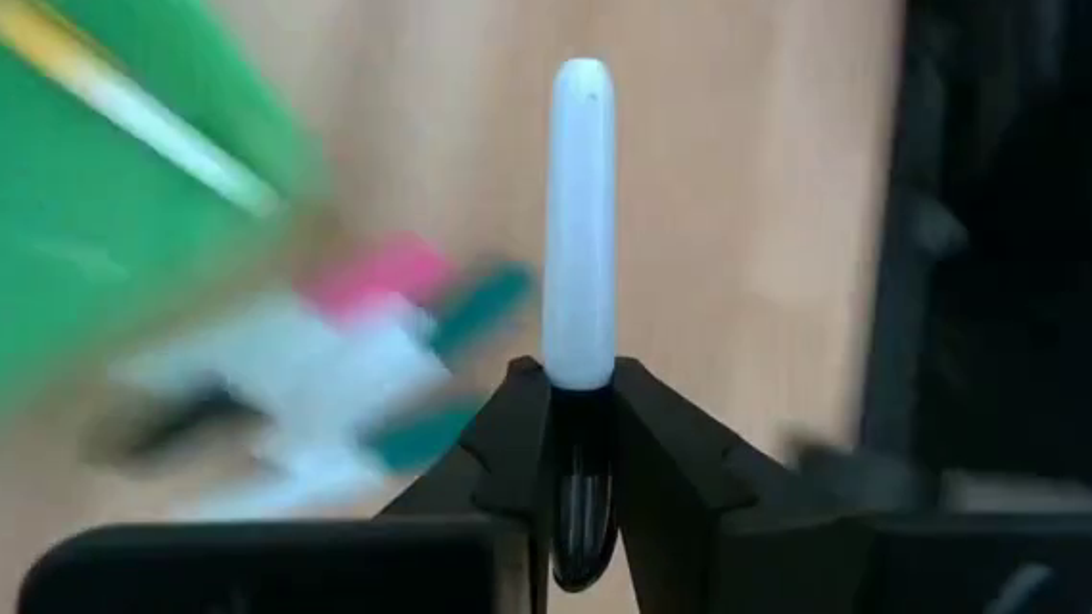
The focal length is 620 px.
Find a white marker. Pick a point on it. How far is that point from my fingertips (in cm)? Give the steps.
Where the fingertips would meet: at (569, 382), depth ≈ 11.0 cm
White marker: at (580, 259), depth ≈ 9.5 cm
Ahead = object depth - fingertip depth = 9.5 - 11.0 = -1.5 cm
Right of the fingertips ≈ 0.0 cm
Down from the fingertips ≈ -2.1 cm
Total distance = sqrt(ahead^2 + right^2 + down^2) = sqrt((-1.5)^2 + 0.0^2 + (-2.1)^2) = 2.6 cm
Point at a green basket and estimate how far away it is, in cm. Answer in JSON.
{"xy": [56, 229], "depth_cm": 16.7}
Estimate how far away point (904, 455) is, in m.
0.206
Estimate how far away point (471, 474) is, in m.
0.066
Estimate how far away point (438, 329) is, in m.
0.175
